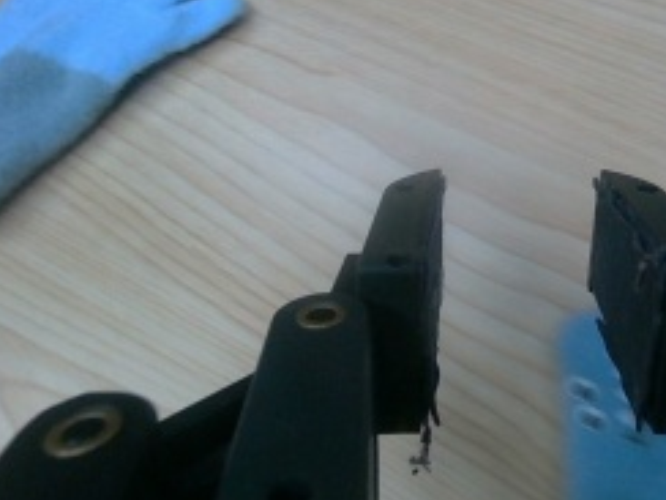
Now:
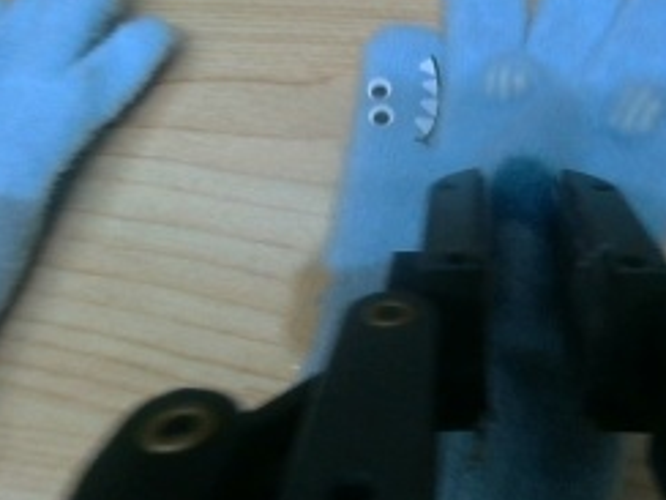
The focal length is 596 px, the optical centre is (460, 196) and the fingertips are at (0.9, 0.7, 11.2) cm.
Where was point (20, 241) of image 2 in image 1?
[95, 106]
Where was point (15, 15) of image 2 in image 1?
out of view
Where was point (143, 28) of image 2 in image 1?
out of view
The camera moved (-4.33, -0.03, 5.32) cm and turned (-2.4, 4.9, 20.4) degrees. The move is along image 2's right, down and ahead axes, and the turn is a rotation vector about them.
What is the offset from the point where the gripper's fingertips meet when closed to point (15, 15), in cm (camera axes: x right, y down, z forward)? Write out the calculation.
In image 1: out of view, so can't triangulate
Depth by eye ~ 15.1 cm
Right of the camera = (x - centre x) * depth / focal length = (15 - 460) * 15.1 / 596 = -11.3 cm
Down from the camera = (y - centre y) * depth / focal length = (15 - 196) * 15.1 / 596 = -4.6 cm
From the fingertips = (right, down, depth) - fingertips = (-11.3, -4.6, 15.1) - (0.9, 0.7, 11.2) = (-12.2, -5.3, 3.9) cm
Would the fingertips close on that exact spot? no
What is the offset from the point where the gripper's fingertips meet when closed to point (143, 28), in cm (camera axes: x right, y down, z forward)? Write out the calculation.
In image 1: out of view, so can't triangulate
Depth by eye ~ 14.9 cm
Right of the camera = (x - centre x) * depth / focal length = (143 - 460) * 14.9 / 596 = -7.9 cm
Down from the camera = (y - centre y) * depth / focal length = (28 - 196) * 14.9 / 596 = -4.2 cm
From the fingertips = (right, down, depth) - fingertips = (-7.9, -4.2, 14.9) - (0.9, 0.7, 11.2) = (-8.8, -4.9, 3.7) cm
Would the fingertips close on that exact spot? no
